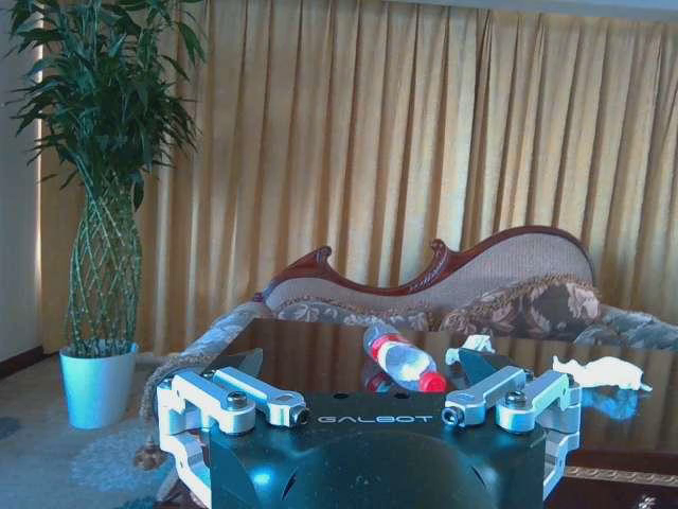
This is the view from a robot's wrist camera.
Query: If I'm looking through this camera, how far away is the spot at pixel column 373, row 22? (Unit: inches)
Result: 98 in
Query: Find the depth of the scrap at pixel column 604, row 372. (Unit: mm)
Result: 652 mm
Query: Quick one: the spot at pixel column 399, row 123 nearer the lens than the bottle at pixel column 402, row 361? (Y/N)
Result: N
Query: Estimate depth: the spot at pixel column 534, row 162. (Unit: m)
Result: 2.61 m
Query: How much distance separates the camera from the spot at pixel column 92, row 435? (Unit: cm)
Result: 185 cm
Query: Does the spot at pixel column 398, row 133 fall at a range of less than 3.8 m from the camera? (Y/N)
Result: Y
